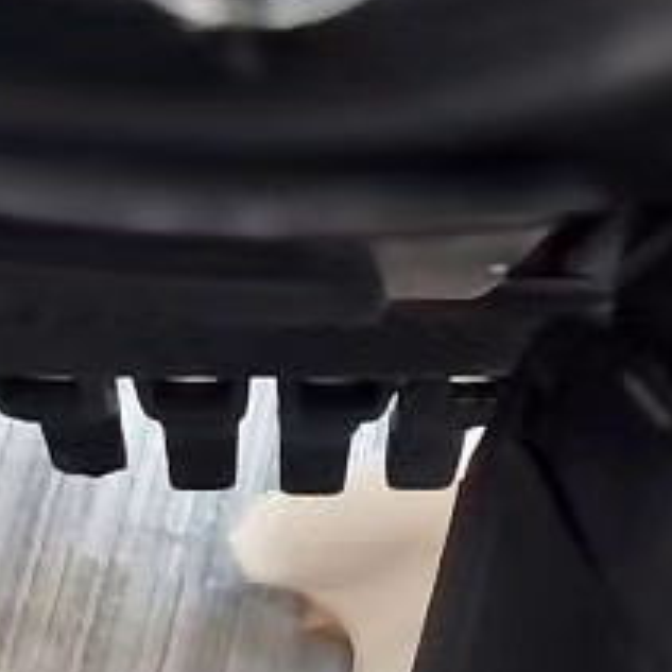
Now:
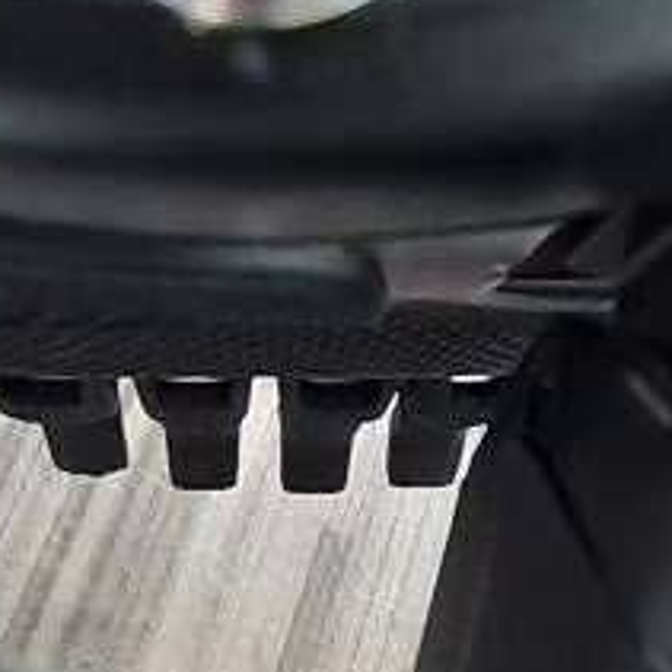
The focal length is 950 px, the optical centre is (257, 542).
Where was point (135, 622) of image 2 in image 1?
out of view
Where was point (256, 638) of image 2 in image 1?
out of view
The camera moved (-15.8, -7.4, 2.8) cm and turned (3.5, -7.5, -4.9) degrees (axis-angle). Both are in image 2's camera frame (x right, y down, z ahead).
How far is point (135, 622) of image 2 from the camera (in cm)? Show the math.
Same point in image 1: out of view, so can't triangulate
Depth ~ 56.2 cm
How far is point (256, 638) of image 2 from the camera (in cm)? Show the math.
Same point in image 1: out of view, so can't triangulate
Depth ~ 57.0 cm
